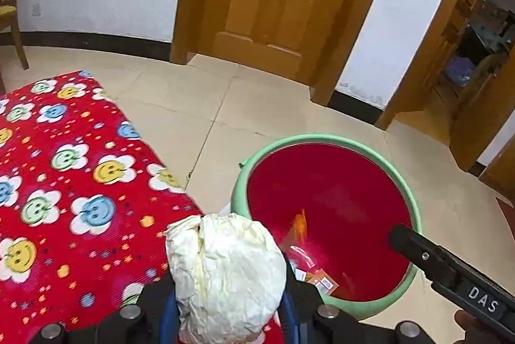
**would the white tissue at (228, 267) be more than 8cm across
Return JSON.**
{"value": false}

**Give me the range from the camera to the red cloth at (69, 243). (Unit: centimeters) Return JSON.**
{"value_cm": 17.3}

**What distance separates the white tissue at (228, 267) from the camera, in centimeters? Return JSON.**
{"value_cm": 9.4}

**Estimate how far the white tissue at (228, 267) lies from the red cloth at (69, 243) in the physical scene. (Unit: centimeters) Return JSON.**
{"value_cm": 14.3}

